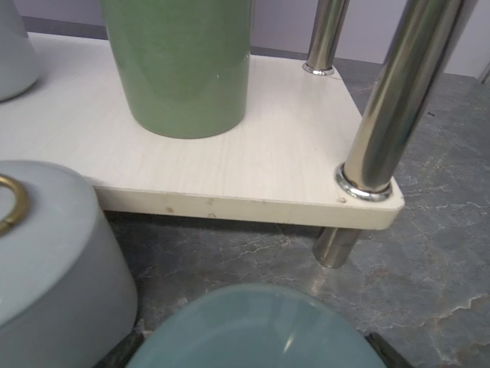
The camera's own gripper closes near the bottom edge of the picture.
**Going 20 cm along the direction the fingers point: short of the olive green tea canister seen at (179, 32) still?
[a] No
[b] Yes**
[a] No

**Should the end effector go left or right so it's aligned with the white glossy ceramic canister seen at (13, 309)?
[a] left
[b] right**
[a] left

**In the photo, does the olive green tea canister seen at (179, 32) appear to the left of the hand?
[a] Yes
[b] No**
[a] Yes

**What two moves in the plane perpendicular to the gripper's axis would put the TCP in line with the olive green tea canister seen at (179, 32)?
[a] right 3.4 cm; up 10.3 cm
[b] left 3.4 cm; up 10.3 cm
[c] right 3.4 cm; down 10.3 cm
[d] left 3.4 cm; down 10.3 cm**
[b] left 3.4 cm; up 10.3 cm

